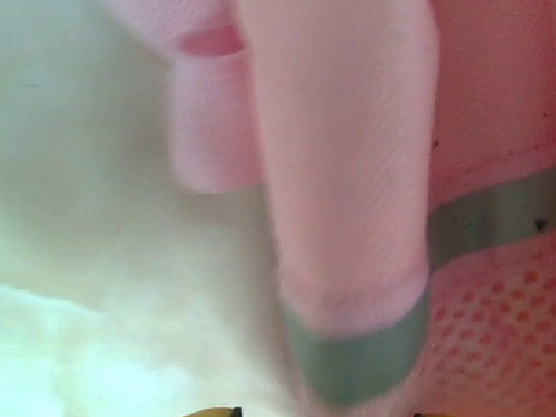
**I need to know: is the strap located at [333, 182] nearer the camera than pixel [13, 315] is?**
Yes

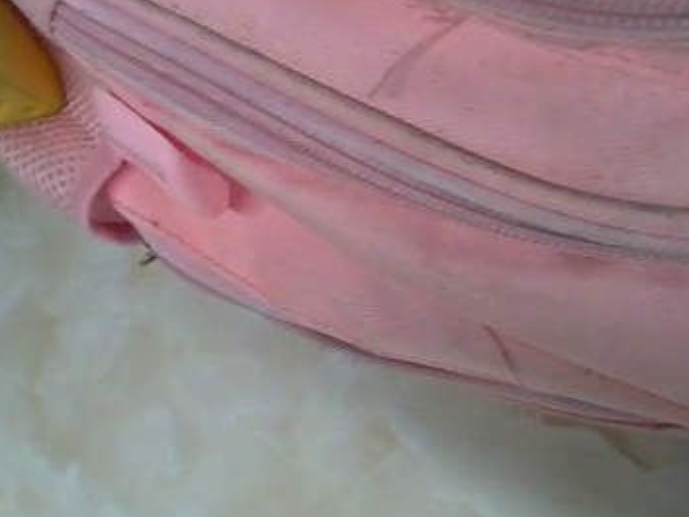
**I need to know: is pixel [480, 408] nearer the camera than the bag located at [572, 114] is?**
No

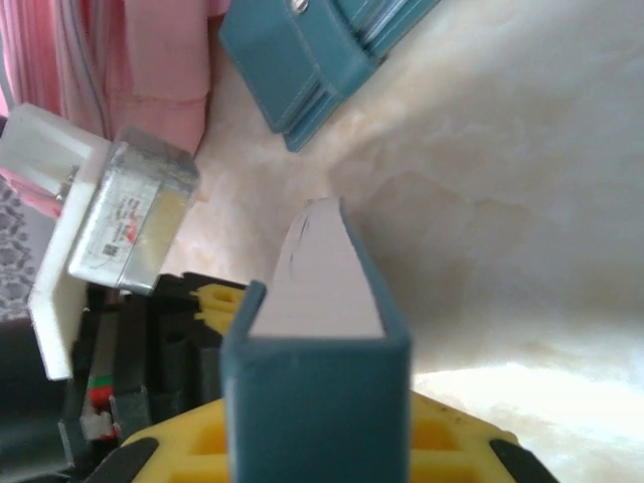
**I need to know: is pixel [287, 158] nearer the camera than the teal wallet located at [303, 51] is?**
No

